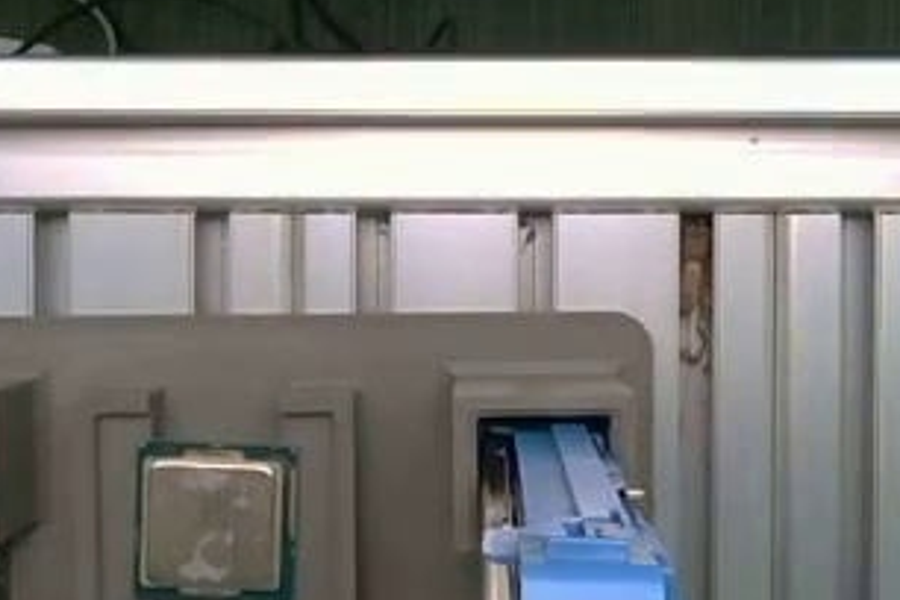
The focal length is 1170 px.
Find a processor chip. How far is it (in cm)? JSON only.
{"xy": [213, 501], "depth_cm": 26.7}
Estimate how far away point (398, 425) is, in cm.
28.0
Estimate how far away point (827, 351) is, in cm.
28.9
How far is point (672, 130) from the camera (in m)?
0.29
